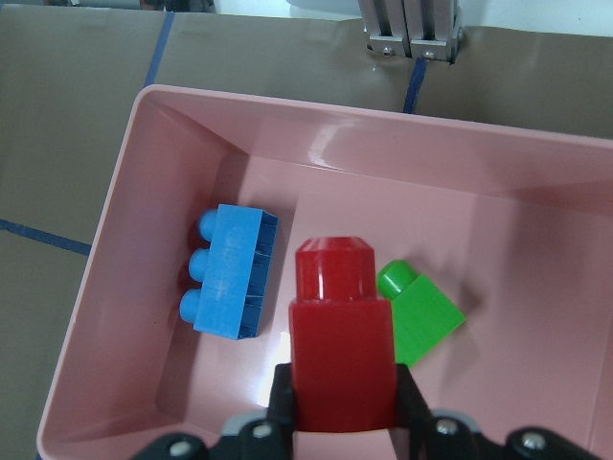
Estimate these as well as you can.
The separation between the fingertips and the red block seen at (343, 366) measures 0.026 m.
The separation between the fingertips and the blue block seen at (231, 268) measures 0.185 m.
